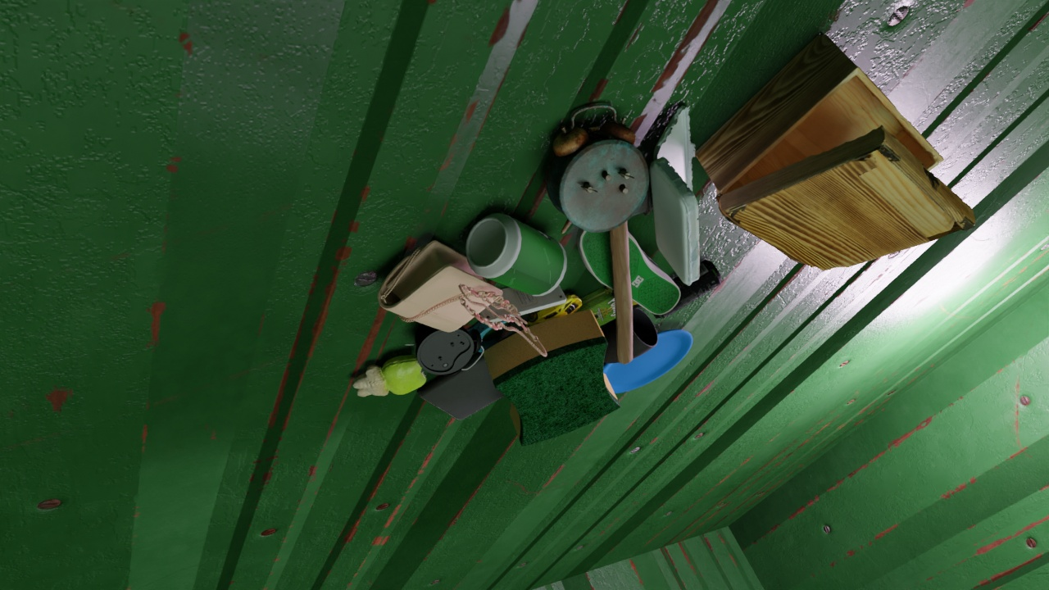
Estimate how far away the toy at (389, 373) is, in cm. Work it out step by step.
Endpoints: (356, 391), (422, 368)
Actual span ≈ 11.1 cm
Apparent span = √((422 - 356)² + (391 - 368)²) = 70 px
Focal length ≈ 750 px
Distance from the camera = focal length · actual span / apparent span = 750 · 11.1 / 70 = 118.9 cm
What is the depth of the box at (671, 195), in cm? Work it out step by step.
Endpoints: (676, 108), (686, 284)
Actual span ≈ 24.2 cm
Apparent span = √((686 - 676)² + (284 - 108)²) = 176 px
Distance from the camera = focal length · actual span / apparent span = 750 · 24.2 / 176 = 103.1 cm
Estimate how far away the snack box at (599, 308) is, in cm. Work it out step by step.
Endpoints: (600, 287), (600, 326)
Actual span ≈ 6.7 cm
Apparent span = 326 - 287 = 39 px
Distance from the camera = focal length · actual span / apparent span = 750 · 6.7 / 39 = 128.8 cm
